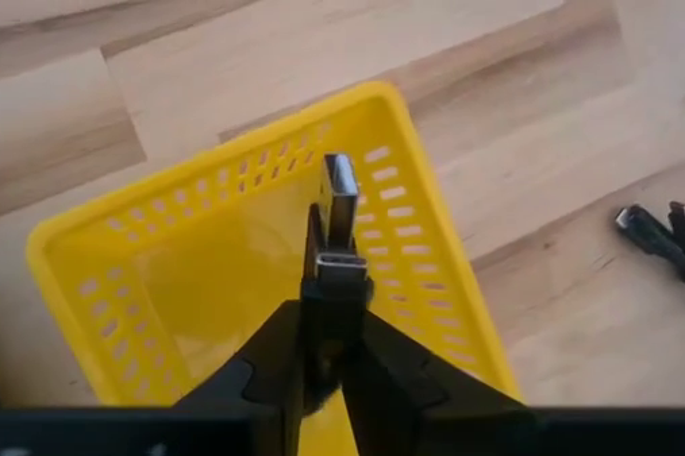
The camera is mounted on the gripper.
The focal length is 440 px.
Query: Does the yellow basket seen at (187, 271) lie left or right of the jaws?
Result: Looks like left.
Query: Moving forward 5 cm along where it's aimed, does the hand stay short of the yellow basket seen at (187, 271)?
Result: yes
